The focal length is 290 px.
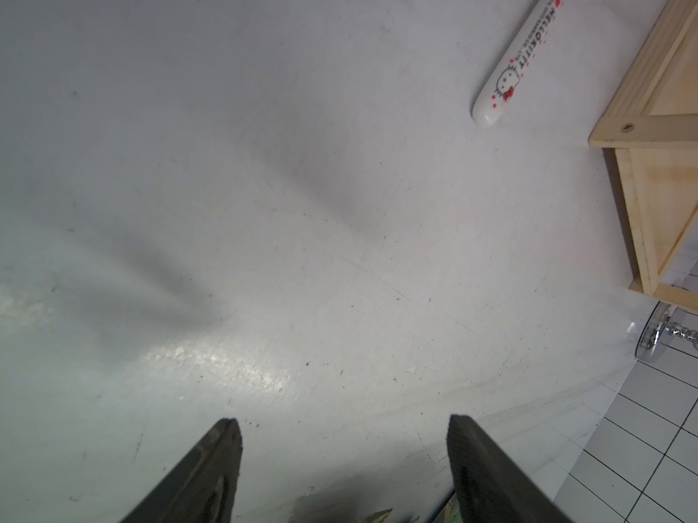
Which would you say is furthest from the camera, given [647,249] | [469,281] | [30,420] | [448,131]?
[647,249]

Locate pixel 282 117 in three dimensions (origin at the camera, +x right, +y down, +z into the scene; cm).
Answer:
(-2.5, -5.0, 10.7)

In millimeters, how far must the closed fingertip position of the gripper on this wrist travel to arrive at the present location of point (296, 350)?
53

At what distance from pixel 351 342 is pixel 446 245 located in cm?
7.9

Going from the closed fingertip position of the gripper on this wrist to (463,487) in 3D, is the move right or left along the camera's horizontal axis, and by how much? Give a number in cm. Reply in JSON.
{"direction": "right", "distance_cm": 3.6}

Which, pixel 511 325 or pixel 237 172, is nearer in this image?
pixel 237 172

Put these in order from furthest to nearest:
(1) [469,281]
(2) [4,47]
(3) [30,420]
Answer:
(1) [469,281], (3) [30,420], (2) [4,47]

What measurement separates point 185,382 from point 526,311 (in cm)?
27.1

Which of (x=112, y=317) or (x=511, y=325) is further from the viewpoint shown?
(x=511, y=325)

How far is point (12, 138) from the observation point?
0.072m

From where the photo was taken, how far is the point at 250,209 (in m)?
0.111

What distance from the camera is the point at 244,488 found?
0.496 feet

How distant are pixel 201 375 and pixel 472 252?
0.169m

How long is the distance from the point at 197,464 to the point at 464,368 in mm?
216

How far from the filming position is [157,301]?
10.2 cm

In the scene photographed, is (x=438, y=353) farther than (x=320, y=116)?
Yes

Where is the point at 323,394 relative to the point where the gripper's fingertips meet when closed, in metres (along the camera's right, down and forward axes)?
(-0.010, 0.018, 0.067)

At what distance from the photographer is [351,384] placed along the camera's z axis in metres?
0.172

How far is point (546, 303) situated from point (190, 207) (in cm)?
31.0

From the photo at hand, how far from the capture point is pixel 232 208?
0.107 metres

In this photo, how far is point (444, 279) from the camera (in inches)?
7.47

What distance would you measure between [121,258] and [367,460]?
7.56 inches

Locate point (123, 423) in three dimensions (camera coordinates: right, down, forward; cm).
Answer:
(-8.7, 5.8, 10.8)

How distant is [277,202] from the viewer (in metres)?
0.116

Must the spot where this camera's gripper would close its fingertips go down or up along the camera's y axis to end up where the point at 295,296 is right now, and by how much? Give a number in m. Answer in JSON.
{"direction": "up", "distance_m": 0.036}

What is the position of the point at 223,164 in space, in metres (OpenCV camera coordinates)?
(-0.044, -0.032, 0.100)

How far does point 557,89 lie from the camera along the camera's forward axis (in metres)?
0.194
